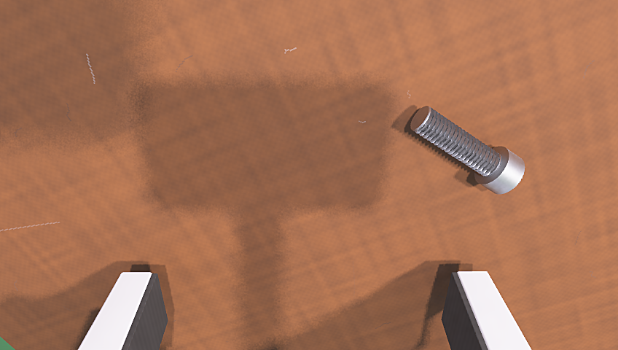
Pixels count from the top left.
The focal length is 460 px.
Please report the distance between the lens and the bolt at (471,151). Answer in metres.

The depth is 0.125 metres.

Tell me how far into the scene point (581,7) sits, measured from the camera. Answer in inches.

The camera is 4.6 inches from point (581,7).

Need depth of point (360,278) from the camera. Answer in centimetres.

I'd say 16.2 centimetres.

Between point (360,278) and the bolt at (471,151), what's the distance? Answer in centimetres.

Best guess: 6.2 centimetres.

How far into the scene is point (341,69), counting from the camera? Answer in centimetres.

I'd estimate 12.3 centimetres.

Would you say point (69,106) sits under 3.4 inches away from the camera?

no

